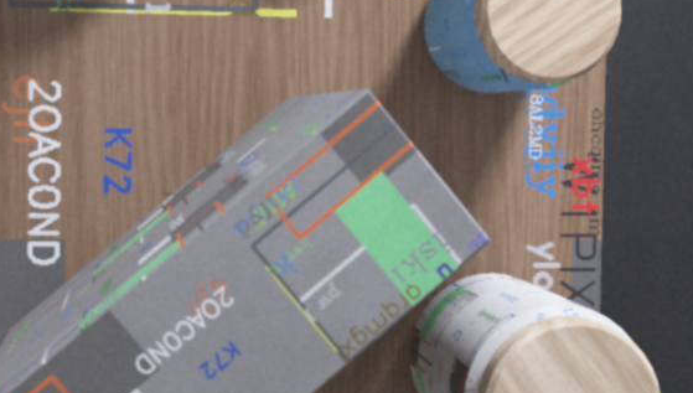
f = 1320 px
Depth of point x=262, y=233 from the viewer in cm? Leave out the unit.
38.9

Depth of the jar near x=532, y=375 from the viewer in cm? Leave out the unit.
49.2

Depth of point x=68, y=56 from the viewer in cm? Leave out the unit.
58.2

Depth of point x=489, y=22 from the viewer in cm? Leave out the unit.
50.9

Depth of the box near x=227, y=296 from the viewer in cm? Leave out the unit.
38.9

Depth of point x=510, y=342 from the viewer in cm? Leave out the unit.
49.7

